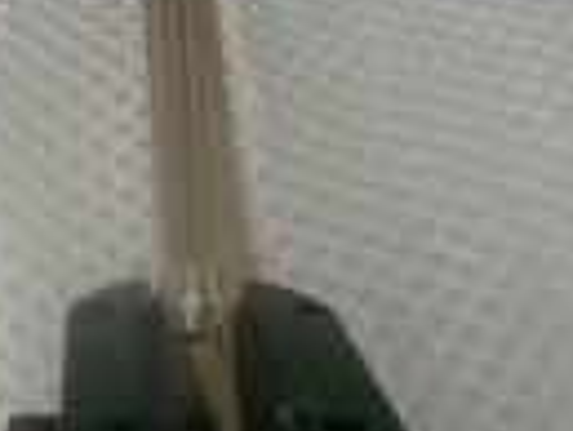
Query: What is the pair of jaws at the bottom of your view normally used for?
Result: Gripping and holding things
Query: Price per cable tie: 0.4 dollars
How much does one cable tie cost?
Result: 0.4 dollars
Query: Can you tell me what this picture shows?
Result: Two dark gripper jaws sit on either side of a tan strip with lines along it, with a pale, patterned surface around it.
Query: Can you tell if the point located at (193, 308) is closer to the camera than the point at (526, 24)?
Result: yes
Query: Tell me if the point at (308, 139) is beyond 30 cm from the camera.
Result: no
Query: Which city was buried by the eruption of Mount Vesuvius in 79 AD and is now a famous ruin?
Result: Pompeii was buried by that eruption.
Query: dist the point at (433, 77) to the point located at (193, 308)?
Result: 6.5 cm
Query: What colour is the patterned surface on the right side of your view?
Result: It is a whitish grey.
